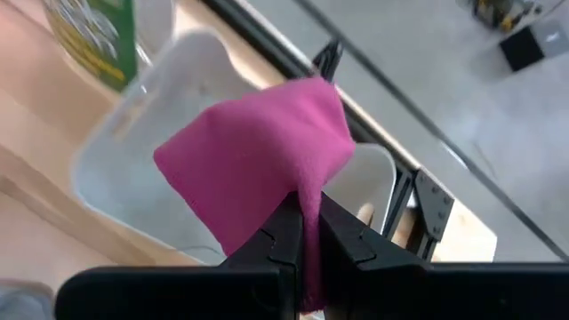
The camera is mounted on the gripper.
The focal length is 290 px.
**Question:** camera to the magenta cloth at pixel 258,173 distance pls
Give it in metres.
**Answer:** The magenta cloth at pixel 258,173 sits about 0.117 m away.

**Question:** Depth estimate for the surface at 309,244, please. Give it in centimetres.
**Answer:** Roughly 8.4 cm.

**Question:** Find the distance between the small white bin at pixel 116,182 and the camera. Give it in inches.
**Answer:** 8.7 in from the camera.

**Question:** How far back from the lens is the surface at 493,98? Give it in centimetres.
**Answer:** Roughly 198.5 cm.

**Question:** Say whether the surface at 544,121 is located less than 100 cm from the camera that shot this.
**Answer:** No.

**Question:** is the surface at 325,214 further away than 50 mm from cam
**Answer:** Yes.

